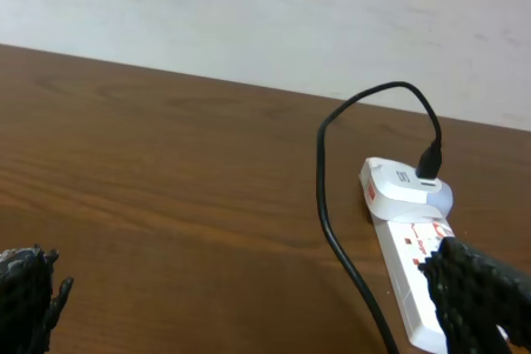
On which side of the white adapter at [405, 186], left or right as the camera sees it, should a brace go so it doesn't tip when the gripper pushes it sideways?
right
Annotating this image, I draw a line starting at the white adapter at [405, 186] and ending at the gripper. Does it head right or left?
left
